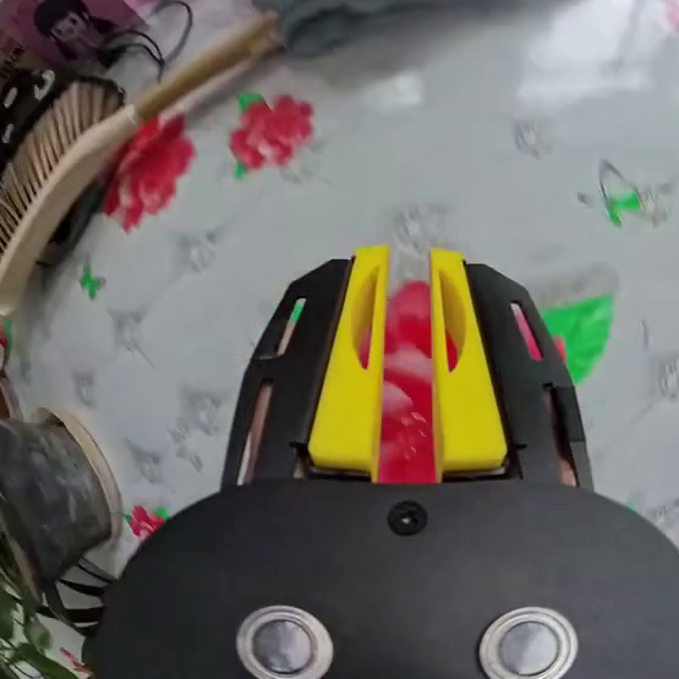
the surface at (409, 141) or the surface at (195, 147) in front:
The surface at (409, 141).
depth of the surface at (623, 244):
0.179 meters.
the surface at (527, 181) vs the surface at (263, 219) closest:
The surface at (527, 181).
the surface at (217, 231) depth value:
0.270 meters.
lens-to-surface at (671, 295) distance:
0.170 meters.
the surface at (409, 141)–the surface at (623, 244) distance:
0.178 meters.
